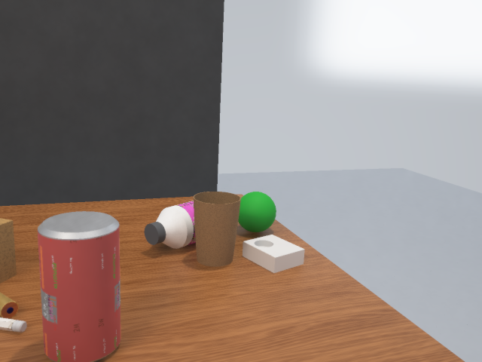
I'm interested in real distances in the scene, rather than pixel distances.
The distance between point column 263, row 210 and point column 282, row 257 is 0.129 metres.
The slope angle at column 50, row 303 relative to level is 90 deg.
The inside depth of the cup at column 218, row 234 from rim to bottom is 0.086 metres.
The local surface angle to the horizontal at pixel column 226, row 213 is 86 deg.
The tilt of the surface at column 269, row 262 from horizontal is 90 deg.
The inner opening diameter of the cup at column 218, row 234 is 0.062 metres.
